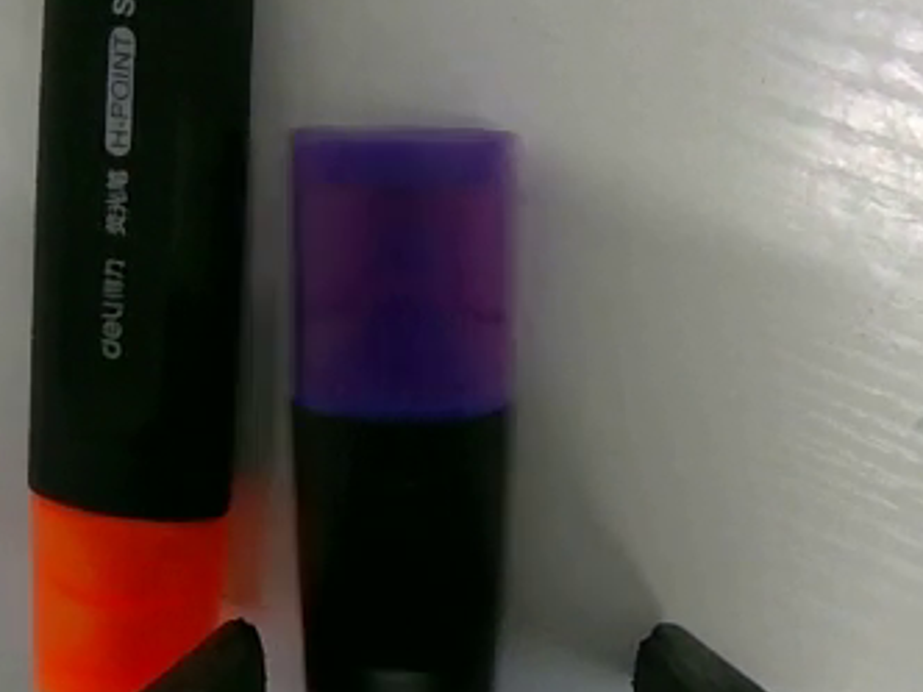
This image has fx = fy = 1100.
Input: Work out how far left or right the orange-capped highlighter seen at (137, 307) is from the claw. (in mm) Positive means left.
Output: 37
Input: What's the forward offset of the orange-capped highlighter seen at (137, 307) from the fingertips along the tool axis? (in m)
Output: 0.020
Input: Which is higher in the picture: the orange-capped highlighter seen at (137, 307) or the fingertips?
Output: the orange-capped highlighter seen at (137, 307)
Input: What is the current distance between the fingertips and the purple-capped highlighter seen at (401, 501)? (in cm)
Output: 2.7
